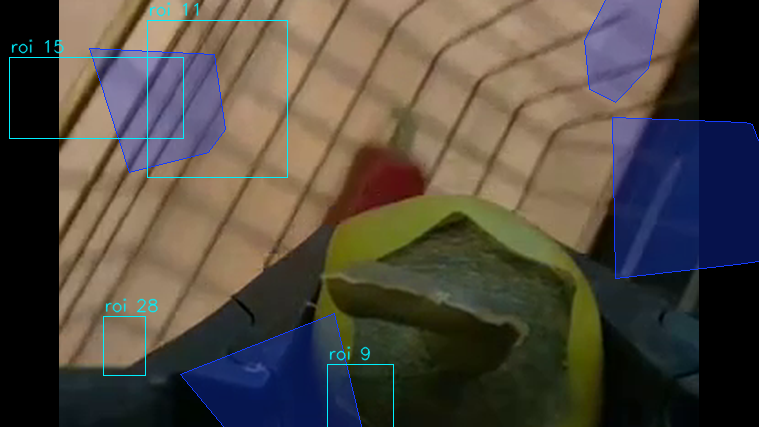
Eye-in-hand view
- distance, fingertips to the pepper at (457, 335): 4.4 centimetres.
